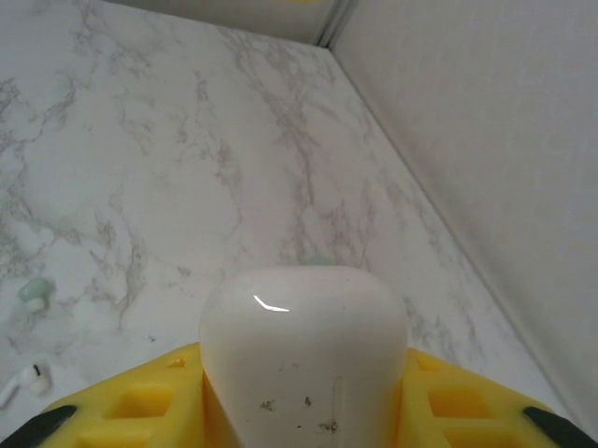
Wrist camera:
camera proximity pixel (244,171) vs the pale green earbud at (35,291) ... the pale green earbud at (35,291)
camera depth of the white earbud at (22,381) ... 10.2 inches
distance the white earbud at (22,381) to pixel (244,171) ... 12.1 inches
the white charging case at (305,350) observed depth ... 2.7 inches
